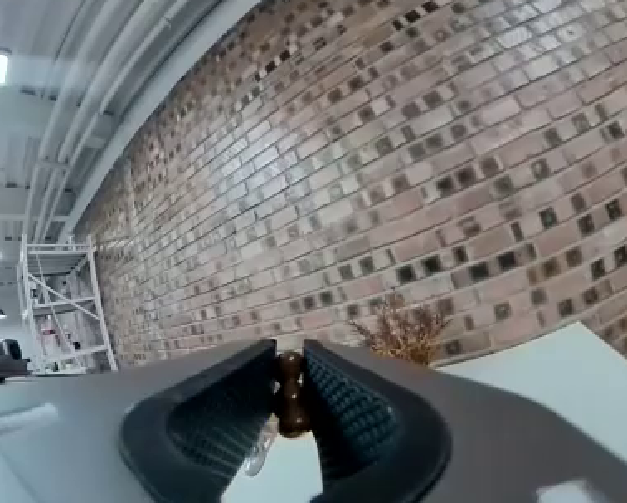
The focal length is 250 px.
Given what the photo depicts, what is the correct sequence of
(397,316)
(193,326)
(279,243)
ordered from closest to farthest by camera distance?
(397,316)
(279,243)
(193,326)

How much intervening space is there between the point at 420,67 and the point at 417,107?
0.437 feet

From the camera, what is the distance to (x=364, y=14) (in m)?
0.653

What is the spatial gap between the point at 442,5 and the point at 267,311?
121.2cm

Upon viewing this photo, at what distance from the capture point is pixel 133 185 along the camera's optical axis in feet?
4.459

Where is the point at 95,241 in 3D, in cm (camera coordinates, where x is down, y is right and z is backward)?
(-3.5, -189.1, -175.2)

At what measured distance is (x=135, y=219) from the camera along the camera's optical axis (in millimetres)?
1364

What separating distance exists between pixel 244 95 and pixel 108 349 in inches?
84.62

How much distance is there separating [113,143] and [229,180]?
145.5 cm

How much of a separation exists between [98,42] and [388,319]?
7.510 feet

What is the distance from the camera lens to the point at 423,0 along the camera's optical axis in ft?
1.837

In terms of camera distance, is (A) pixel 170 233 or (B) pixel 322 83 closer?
(B) pixel 322 83

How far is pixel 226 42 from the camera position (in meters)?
0.937

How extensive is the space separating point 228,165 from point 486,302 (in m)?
1.015

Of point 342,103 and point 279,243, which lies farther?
point 279,243

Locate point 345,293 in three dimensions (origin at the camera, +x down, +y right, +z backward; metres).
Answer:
(0.129, 0.100, -0.784)

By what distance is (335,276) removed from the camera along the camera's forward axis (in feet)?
2.604

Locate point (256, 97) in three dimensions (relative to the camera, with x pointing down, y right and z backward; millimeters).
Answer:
(-615, -223, -877)

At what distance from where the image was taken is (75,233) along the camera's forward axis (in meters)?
2.108

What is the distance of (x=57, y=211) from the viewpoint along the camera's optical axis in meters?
2.151

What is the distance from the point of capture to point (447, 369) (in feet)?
2.098

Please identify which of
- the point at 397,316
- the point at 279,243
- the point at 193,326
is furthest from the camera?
the point at 193,326

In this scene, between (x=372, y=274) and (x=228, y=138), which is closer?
(x=372, y=274)
